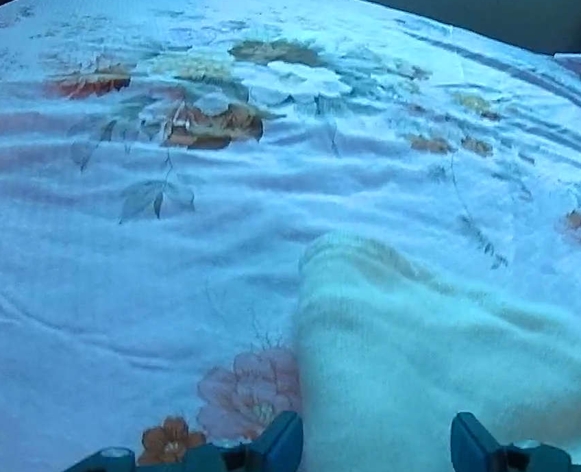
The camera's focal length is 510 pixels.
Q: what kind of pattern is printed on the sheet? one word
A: Floral
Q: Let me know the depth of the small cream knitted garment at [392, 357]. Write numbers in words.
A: two hundred ten millimetres
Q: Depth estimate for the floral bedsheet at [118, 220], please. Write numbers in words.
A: three hundred twenty-nine millimetres
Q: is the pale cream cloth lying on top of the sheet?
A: Yes, the cream cloth is lying on the sheet.
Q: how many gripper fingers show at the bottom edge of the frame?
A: Two gripper fingers are visible.
